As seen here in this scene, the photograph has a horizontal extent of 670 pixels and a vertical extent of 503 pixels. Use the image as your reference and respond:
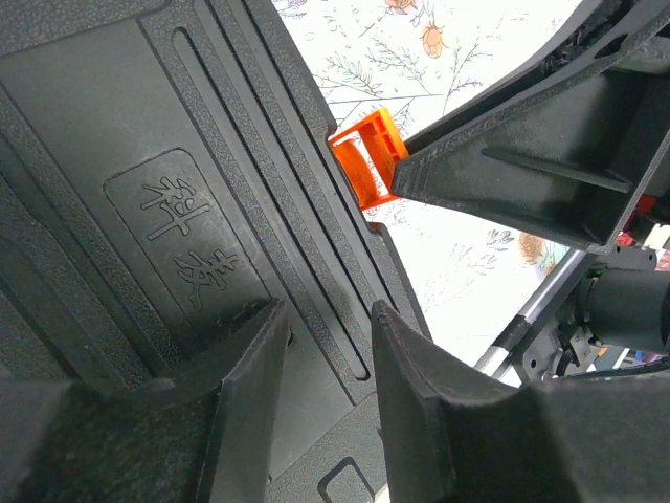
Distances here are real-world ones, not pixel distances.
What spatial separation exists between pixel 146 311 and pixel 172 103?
0.064 meters

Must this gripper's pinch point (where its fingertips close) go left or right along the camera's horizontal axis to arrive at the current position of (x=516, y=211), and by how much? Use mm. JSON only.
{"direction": "right", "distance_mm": 72}

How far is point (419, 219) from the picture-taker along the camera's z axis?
0.261 m

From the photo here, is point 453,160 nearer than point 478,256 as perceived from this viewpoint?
Yes

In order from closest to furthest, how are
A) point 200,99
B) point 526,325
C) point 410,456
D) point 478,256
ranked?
point 410,456, point 200,99, point 478,256, point 526,325

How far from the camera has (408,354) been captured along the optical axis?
0.092m

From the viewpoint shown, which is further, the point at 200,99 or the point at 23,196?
the point at 200,99

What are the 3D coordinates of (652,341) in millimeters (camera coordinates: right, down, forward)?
(222, 59, 283)

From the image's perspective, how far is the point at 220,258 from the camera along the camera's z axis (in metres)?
0.134

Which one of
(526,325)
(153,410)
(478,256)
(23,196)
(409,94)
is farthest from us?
(526,325)

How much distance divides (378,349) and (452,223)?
0.171 m

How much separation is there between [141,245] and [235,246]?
2.9cm

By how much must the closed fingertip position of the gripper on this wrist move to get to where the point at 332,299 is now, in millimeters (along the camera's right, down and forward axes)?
(2, -3, 6)

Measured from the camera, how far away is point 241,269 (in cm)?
13.8

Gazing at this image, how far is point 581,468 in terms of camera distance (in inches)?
1.18

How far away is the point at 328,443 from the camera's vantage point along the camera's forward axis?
0.512 ft

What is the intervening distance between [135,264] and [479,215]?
121mm

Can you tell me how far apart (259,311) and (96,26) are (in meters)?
0.094

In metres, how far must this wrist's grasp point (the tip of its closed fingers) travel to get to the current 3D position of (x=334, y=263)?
0.017

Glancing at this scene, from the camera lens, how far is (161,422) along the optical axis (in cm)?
4.5

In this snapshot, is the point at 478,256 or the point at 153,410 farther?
the point at 478,256

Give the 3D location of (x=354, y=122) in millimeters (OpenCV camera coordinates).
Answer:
(10, -79, 236)

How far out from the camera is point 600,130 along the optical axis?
0.137m

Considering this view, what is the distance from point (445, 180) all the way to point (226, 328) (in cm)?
9.5

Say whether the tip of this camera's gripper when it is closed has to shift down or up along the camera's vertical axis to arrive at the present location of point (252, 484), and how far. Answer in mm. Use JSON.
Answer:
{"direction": "down", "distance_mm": 32}

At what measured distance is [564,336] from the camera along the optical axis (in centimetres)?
31.7

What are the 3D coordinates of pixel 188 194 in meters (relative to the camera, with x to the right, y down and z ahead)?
(-0.047, -0.020, 0.128)
